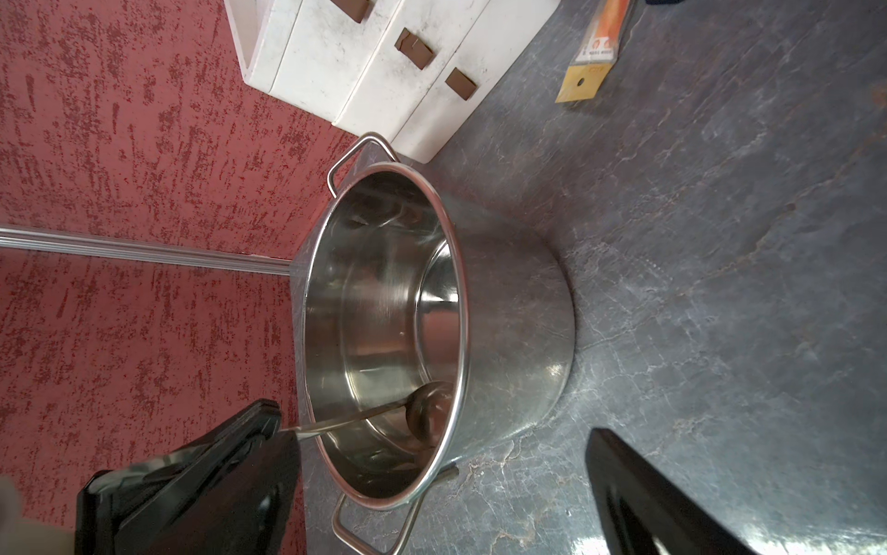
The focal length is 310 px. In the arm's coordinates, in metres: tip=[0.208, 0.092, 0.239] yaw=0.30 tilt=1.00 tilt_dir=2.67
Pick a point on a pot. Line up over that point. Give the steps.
Pot: pixel (519, 336)
Where the gripper would land: (656, 376)
Gap right in the image ≈ -0.054 m
Gap up in the image ≈ 0.029 m
Image right, in the arm's axes = (cos(yaw), sin(yaw)) = (cos(0.30), sin(0.30)) = (0.955, 0.296)
Image up, in the arm's axes = (-sin(yaw), cos(yaw)) = (-0.296, 0.955)
Move = gap right × image right + gap up × image up = -0.054 × (0.955, 0.296) + 0.029 × (-0.296, 0.955) = (-0.060, 0.012) m
New position = tip + move = (0.208, 0.092) + (-0.060, 0.012) = (0.148, 0.104) m
Length of the move = √((-0.060)² + 0.012²) = 0.061 m
Lined up to begin with (within 0.02 m)? 0.061 ≥ 0.02, so no
